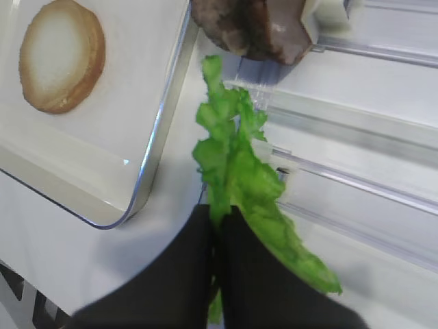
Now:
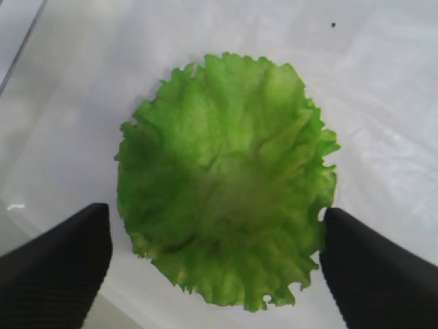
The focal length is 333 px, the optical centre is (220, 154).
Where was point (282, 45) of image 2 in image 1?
out of view
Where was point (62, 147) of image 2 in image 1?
[5, 84]
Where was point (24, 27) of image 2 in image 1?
out of view
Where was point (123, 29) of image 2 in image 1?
[23, 9]
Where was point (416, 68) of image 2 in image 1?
out of view
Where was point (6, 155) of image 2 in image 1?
out of view
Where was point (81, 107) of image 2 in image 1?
[10, 58]
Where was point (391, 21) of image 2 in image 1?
out of view
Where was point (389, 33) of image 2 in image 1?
out of view
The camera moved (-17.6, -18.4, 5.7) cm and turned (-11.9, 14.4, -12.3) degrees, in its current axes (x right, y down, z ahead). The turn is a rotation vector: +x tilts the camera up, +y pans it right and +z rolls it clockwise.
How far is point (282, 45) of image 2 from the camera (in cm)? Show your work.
Same point in image 1: out of view, so can't triangulate
Estimated depth ~ 16.8 cm
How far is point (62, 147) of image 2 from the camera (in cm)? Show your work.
Same point in image 1: (5, 84)
Lens distortion: small
Corrected for the turn = (5, 84) rotated by (11.9, -14.4, 12.3) degrees = (-134, -93)
Disparity in y = -93 - 147 = -240 px
Pixels from centre = -93 - 154 = -247 px
Depth = (focal length * move down - pixels from centre * move ahead) / disparity = (333 * (-18.4) - (-247) * 5.7) / (-240) = (-6127.2 - (-1407.9)) / (-240) = -4719.3 / (-240) = 19.7 cm
